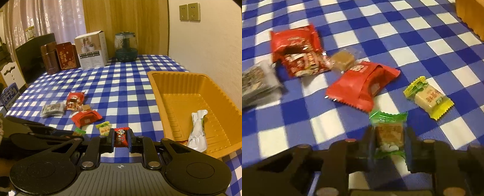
is the green-wrapped candy at column 388, row 126 nearer to camera compared to the surface at column 463, row 17
Yes.
In this picture, how far from the camera is the surface at column 284, row 39? In cm, please.
23.9 centimeters.
How far does the camera sit from the yellow candy at column 427, row 97? In cm, please.
20.3 centimeters.
Tell me how far into the scene the grey packet at column 242, row 89 sits, measured from the camera. In cm, please.
20.0 centimeters.
